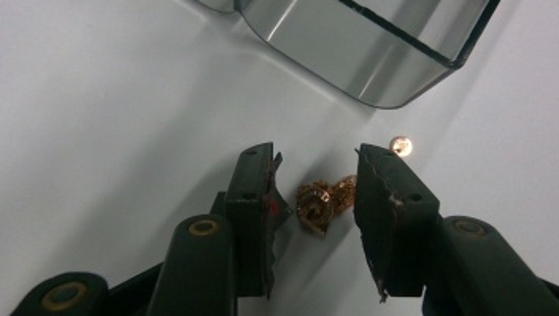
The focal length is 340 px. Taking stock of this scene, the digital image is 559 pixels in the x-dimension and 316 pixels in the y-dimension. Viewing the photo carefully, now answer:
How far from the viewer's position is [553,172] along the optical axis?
121 mm

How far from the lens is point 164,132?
0.115m

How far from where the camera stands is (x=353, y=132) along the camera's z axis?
119 millimetres

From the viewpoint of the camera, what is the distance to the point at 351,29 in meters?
0.083

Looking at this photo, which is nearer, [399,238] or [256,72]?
[399,238]

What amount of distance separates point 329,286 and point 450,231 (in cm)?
5.4

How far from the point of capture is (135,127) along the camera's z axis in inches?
4.53

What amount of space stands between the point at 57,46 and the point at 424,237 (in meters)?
0.128

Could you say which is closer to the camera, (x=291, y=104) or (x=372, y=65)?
(x=372, y=65)

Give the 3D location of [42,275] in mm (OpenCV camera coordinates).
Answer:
(-74, 37, 107)

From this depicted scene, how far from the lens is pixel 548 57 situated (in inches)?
5.03

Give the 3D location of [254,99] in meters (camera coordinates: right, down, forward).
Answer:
(-0.008, -0.020, 0.119)

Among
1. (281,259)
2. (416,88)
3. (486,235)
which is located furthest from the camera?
(281,259)

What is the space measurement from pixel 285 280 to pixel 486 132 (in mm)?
88

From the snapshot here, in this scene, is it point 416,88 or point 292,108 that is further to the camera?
point 292,108

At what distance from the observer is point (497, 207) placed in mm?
118

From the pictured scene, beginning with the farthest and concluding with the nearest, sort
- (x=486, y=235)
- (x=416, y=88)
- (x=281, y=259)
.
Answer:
(x=281, y=259) > (x=416, y=88) > (x=486, y=235)

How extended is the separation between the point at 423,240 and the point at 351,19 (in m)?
0.052

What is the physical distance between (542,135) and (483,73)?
3.1 centimetres

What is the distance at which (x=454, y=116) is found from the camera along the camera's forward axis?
12.2 cm

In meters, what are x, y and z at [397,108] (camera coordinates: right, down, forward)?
(0.042, -0.017, 0.121)

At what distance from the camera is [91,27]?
0.393 feet
